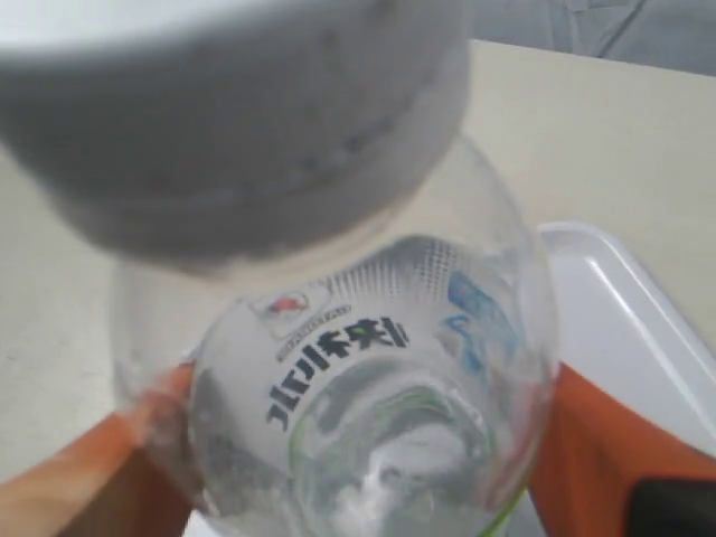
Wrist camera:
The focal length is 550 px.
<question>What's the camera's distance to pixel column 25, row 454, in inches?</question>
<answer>approx. 11.1 inches</answer>
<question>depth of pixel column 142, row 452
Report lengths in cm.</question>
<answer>approx. 8.5 centimetres</answer>
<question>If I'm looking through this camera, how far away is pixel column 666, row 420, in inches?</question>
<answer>approx. 8.8 inches</answer>
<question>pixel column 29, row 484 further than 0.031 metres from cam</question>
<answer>yes</answer>
